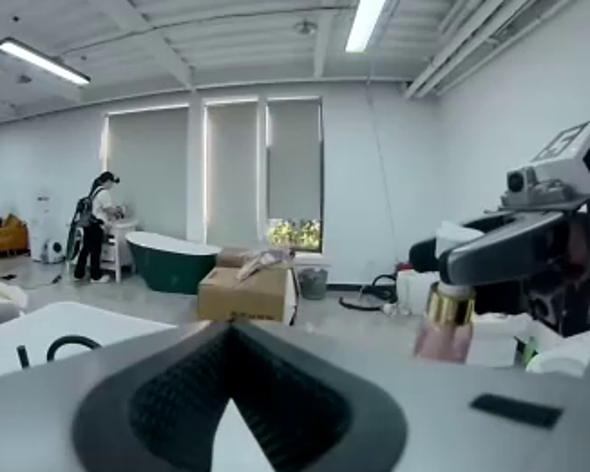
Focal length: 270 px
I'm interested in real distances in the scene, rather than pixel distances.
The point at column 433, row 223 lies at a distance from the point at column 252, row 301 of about 2.625 meters.
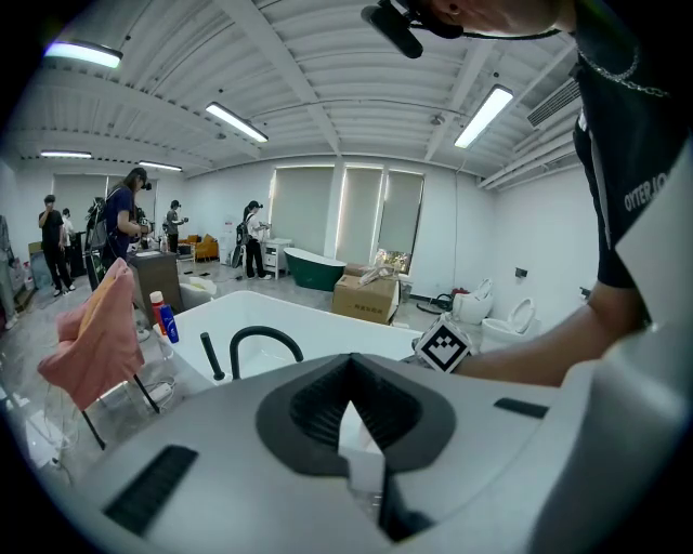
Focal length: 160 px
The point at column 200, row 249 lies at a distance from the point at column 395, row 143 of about 5.274 meters.
